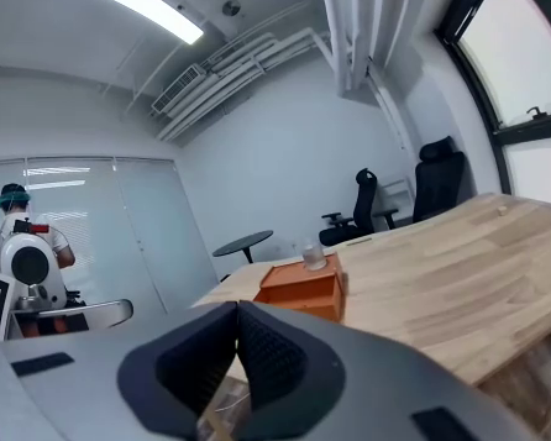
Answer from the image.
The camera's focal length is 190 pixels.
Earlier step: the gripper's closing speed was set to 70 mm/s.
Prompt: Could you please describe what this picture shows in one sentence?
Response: A wide-angle view from a gripper shows a light wooden table with an orange-brown box and a clear container on it, with black office chairs, a small round table, and a person beside white equipment in a white-walled room.

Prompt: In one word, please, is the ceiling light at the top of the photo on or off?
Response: On

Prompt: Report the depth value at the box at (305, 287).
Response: 0.55 m

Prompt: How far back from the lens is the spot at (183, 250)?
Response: 2.49 m

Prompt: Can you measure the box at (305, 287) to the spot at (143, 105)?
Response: 3.54 m

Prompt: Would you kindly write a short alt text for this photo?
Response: Gripper's view of a wooden table and office chairs in a white room.

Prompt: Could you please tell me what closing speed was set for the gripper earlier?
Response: The gripper's closing speed was set to 70 mm/s.

